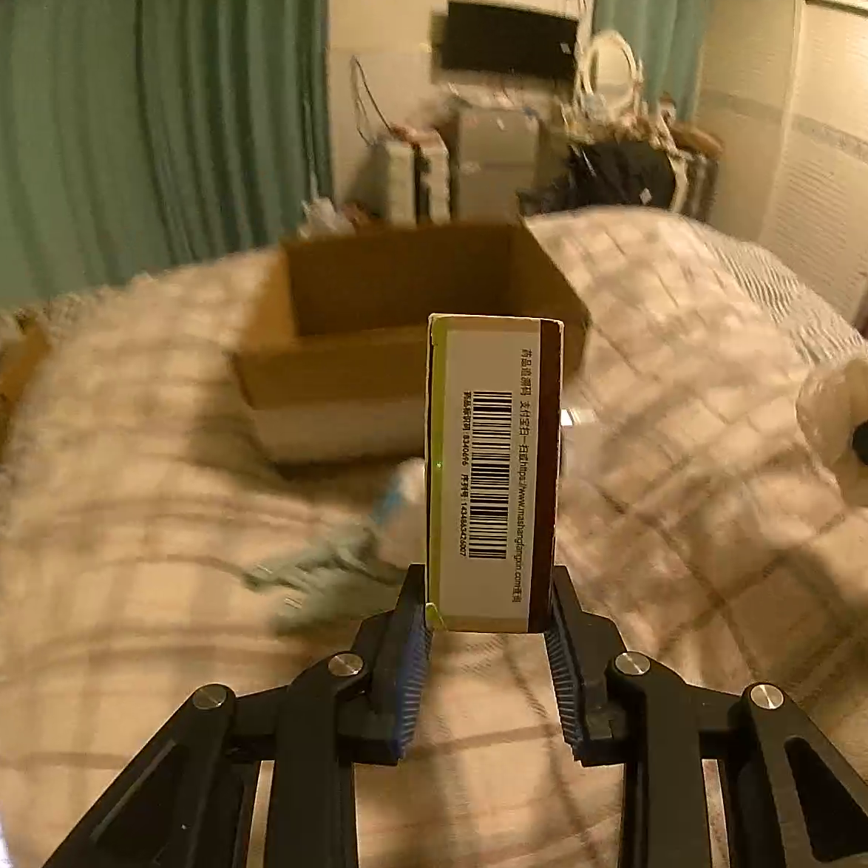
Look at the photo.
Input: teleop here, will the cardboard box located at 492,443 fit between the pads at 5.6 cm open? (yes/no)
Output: yes
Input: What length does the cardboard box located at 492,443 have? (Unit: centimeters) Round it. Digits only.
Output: 7
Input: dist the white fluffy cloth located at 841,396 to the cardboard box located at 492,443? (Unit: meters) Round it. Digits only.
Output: 0.14
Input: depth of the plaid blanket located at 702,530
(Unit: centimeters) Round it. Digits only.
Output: 19
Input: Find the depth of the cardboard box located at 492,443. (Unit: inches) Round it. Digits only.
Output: 4
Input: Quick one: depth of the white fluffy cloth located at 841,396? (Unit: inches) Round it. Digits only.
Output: 5
